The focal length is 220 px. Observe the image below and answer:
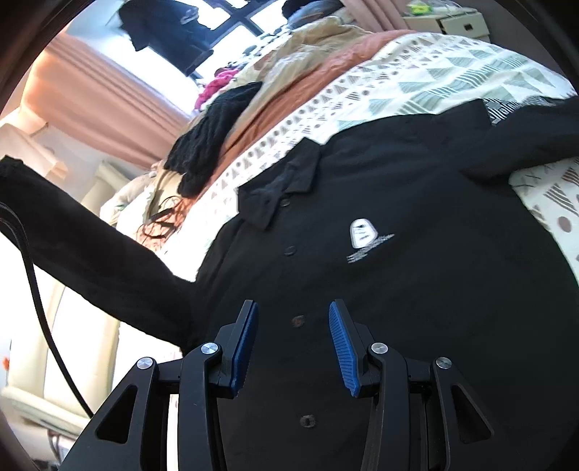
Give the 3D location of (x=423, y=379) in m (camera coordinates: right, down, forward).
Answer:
(0.048, 0.047, 0.061)

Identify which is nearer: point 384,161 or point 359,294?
point 359,294

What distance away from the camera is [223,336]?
0.286 feet

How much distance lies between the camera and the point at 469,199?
0.472 ft

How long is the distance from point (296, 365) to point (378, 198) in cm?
18.9

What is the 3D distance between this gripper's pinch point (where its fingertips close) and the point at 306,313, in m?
0.092

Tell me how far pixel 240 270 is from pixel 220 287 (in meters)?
0.045

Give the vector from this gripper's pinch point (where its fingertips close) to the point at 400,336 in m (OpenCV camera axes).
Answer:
(0.080, 0.028, 0.016)

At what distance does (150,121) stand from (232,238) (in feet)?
4.374

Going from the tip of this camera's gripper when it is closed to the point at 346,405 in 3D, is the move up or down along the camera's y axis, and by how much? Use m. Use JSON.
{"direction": "down", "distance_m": 0.086}

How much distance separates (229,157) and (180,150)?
433 mm

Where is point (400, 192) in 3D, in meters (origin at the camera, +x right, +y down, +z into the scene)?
(0.111, -0.058, 0.207)

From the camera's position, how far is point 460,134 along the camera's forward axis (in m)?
0.173

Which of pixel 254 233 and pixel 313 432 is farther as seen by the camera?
pixel 254 233

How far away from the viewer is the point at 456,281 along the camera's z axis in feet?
0.435

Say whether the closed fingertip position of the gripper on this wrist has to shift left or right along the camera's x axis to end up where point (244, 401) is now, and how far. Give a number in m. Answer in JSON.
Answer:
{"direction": "left", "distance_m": 0.053}

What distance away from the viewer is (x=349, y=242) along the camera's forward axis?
22.4 centimetres

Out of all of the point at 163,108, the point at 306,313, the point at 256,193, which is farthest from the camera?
the point at 163,108

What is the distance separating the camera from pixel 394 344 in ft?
0.477

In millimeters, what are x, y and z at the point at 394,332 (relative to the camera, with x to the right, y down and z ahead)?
(78, 64, 150)

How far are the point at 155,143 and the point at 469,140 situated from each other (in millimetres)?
1655

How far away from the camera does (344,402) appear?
0.472 ft

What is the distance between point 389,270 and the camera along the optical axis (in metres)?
0.179

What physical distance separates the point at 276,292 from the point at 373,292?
0.385 feet

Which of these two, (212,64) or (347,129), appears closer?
(347,129)

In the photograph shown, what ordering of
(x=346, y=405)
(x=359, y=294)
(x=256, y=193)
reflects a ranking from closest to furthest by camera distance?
(x=346, y=405), (x=359, y=294), (x=256, y=193)

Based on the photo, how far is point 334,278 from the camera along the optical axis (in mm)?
217
